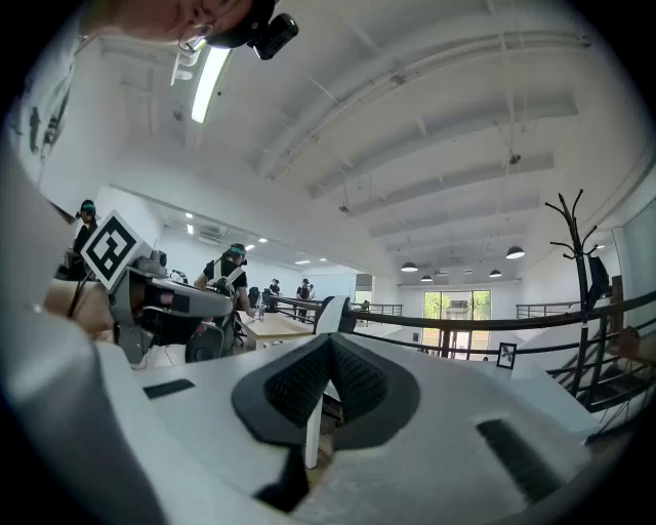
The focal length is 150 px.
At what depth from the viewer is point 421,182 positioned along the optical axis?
10.061ft

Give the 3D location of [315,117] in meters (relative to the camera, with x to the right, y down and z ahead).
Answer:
(-0.207, -1.973, 1.725)

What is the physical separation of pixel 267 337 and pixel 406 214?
4697mm

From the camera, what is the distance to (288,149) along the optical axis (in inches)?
90.81

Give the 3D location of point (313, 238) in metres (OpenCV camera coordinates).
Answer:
(-0.432, -0.489, 3.940)

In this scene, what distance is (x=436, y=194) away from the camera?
3242mm

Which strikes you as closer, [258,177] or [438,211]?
[258,177]

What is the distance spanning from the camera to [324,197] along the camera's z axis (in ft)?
13.015

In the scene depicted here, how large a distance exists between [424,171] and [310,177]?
255.9 cm

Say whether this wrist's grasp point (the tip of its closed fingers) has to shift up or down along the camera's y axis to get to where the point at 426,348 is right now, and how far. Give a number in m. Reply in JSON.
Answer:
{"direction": "down", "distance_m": 0.701}

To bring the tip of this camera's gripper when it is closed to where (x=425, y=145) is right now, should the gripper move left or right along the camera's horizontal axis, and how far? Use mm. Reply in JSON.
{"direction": "right", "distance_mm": 1574}

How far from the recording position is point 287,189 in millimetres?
3408

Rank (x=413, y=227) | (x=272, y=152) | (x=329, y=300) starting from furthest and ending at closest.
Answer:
(x=413, y=227)
(x=272, y=152)
(x=329, y=300)

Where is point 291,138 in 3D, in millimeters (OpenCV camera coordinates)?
(-614, -1901, 2081)

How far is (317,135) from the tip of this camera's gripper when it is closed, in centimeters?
277.3

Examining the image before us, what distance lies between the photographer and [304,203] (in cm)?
375.2

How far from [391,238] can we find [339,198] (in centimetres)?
272.2

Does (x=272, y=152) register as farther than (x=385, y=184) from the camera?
No

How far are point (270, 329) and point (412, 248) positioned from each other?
18.754ft

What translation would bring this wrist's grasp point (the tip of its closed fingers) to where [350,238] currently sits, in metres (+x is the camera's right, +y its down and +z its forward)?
(0.658, -0.662, 4.798)

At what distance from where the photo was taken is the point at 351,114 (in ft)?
5.390

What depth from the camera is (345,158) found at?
8.984 ft

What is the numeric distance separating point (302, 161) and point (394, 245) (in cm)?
467.3

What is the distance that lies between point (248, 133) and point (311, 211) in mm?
2255

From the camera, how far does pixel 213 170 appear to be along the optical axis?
7.570ft

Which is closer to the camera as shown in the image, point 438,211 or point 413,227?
point 438,211

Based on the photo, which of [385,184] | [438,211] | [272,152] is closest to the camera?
[272,152]
